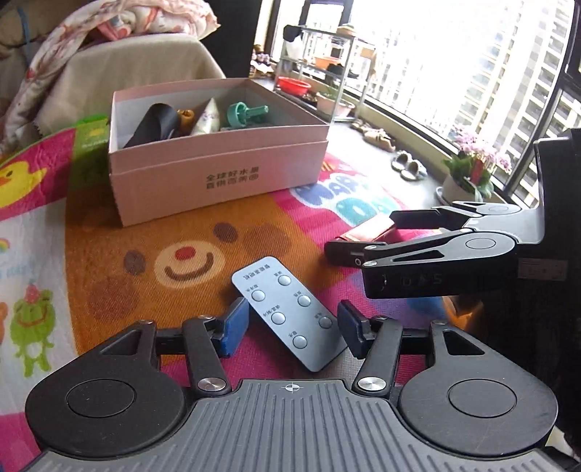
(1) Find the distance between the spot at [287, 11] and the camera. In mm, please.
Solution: Around 2559 millimetres.
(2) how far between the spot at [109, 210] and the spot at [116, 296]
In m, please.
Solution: Around 0.095 metres.
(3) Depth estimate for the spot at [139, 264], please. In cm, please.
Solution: Around 17.5 centimetres.
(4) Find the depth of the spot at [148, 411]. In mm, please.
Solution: Around 46 millimetres.
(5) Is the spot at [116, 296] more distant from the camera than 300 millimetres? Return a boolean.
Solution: False
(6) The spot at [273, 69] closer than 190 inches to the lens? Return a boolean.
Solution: True
